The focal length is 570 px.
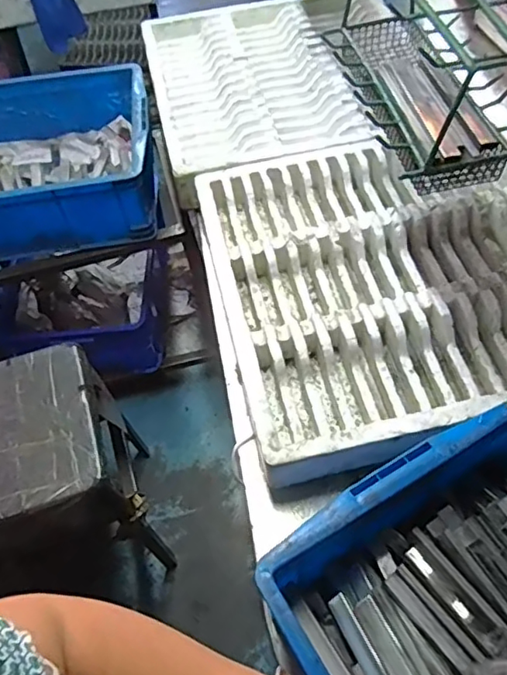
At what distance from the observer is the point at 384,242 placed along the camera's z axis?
875 millimetres

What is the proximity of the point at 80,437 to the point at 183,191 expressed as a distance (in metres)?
0.46

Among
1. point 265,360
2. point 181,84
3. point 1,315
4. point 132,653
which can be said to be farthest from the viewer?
point 1,315

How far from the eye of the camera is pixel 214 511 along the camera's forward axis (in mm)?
1344

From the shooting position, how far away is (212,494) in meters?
1.37

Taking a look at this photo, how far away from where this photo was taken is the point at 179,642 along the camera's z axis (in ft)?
1.24

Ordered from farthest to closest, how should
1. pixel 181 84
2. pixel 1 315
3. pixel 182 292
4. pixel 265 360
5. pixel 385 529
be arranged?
pixel 182 292 → pixel 1 315 → pixel 181 84 → pixel 265 360 → pixel 385 529

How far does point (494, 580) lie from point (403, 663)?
126mm

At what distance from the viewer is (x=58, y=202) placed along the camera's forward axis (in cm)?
100.5

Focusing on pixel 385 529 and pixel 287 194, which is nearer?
pixel 385 529

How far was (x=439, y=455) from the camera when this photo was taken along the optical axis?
58.9 centimetres

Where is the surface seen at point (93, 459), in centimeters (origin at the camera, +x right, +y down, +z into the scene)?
(-24.3, 18.6, 86.4)

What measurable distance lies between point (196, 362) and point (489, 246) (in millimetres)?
814

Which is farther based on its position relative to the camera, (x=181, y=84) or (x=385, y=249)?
(x=181, y=84)

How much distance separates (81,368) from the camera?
96.6 cm

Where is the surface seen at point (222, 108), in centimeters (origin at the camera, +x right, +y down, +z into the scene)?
(-6.1, -44.6, 110.2)

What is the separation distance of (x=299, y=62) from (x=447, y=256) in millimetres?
561

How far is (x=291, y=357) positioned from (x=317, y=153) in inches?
15.24

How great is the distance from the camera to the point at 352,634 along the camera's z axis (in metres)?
0.56

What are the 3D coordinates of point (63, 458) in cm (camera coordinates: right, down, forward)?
(-28.9, 18.4, 86.8)

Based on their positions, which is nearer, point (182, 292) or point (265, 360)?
point (265, 360)

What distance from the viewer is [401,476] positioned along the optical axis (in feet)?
1.91

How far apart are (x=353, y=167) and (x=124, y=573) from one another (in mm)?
981
